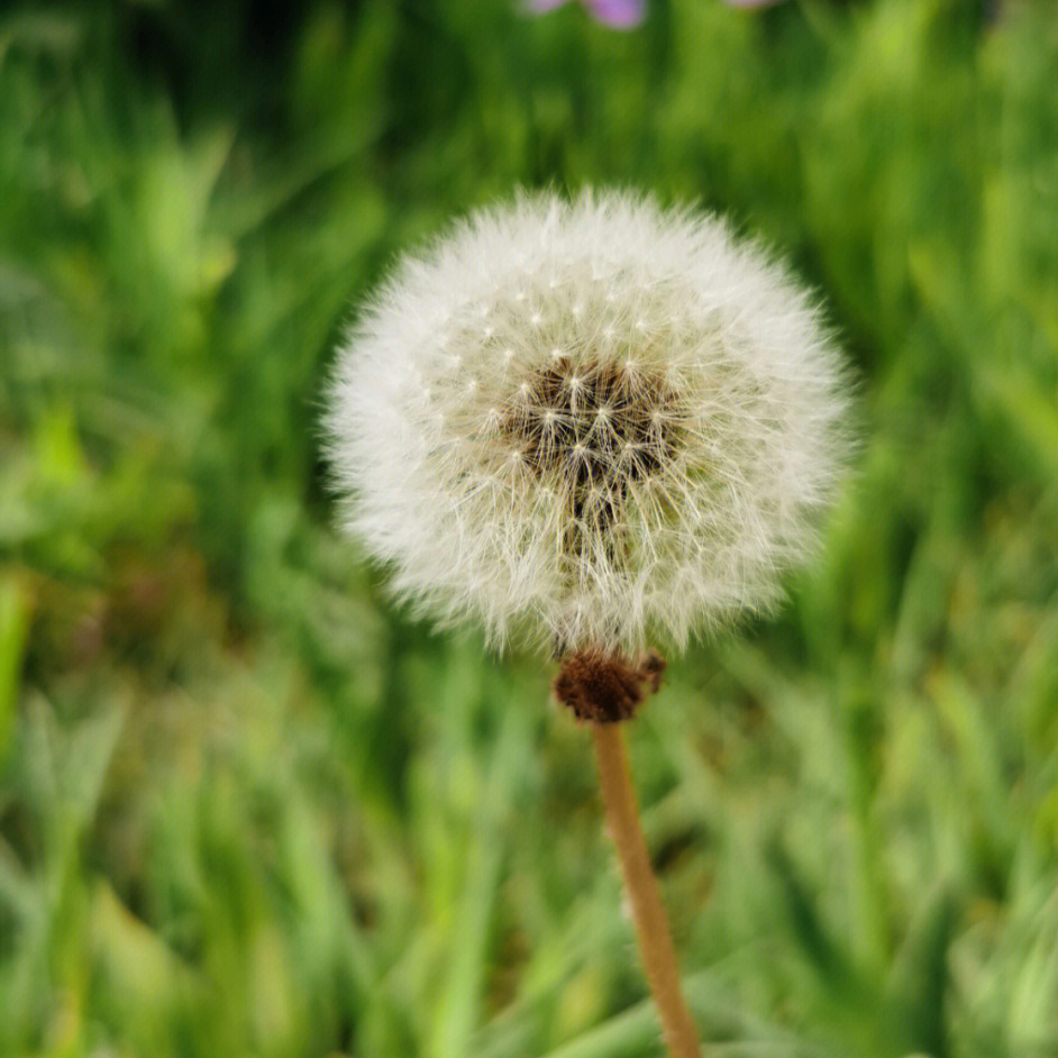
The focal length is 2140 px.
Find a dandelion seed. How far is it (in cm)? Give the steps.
Location: (609, 382)
Opposite edges: (328, 436), (841, 411)
Size in pixels = sqrt((841 - 328)^2 + (436 - 411)^2) = 514 px
True size: about 4.7 cm
Depth = focal length * true size / size in pixels = 2140 * 4.7 / 514 = 19.6 cm
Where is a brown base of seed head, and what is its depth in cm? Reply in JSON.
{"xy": [607, 683], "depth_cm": 17.3}
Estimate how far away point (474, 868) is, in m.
0.28
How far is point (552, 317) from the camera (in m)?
0.20
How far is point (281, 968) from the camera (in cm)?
26.7
